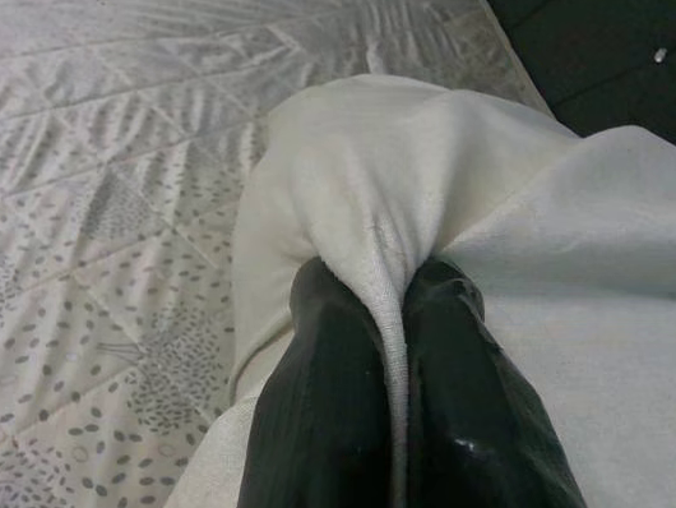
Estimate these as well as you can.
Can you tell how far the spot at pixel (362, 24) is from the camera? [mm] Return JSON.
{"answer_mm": 919}
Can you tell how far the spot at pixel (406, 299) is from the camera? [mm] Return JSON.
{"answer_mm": 78}
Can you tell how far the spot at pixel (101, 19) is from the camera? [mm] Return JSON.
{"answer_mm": 684}
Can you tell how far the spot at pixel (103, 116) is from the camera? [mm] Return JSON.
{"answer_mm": 566}
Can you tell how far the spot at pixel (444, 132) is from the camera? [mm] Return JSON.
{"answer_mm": 126}
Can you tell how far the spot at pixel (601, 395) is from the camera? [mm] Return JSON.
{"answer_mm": 99}
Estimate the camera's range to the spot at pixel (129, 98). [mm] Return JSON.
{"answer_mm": 598}
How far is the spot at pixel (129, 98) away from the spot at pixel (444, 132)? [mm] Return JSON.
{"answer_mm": 562}
